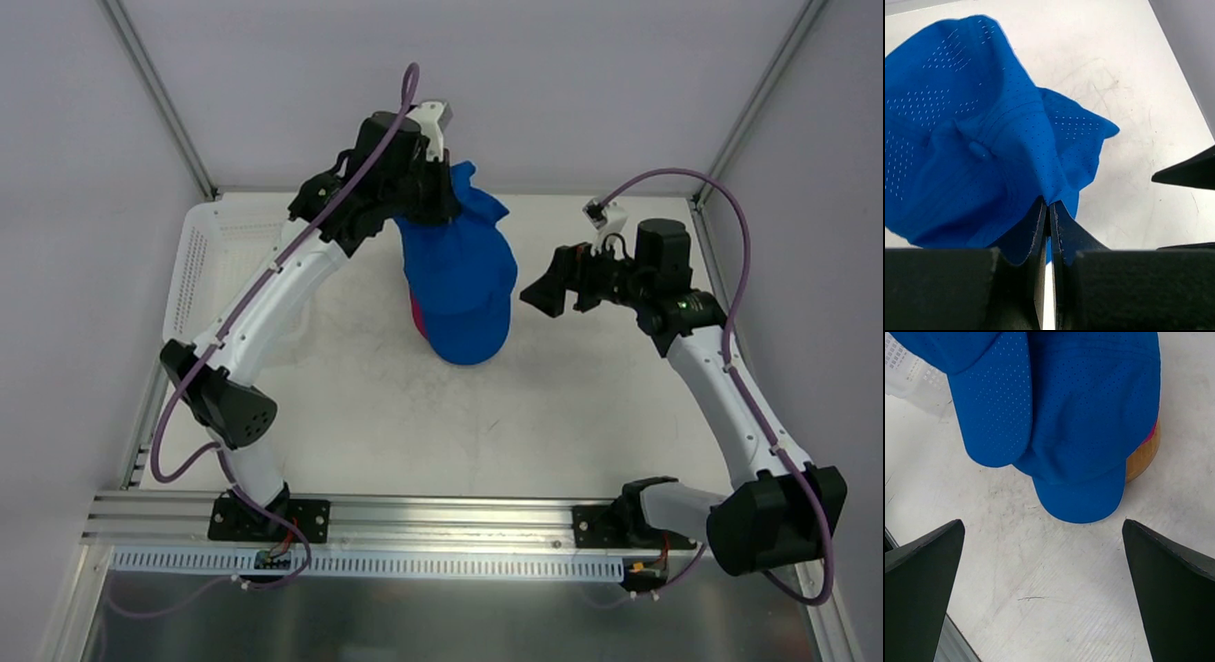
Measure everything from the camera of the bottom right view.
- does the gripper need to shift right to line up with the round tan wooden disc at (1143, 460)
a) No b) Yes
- b
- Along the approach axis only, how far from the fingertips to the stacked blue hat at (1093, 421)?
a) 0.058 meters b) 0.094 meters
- b
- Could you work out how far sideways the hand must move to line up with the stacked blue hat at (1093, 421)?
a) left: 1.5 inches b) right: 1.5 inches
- b
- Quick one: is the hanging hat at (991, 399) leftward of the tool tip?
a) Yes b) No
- a
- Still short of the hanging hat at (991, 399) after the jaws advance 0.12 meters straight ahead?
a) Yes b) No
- b
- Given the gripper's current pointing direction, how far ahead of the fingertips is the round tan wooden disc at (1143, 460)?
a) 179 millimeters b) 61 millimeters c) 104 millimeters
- a
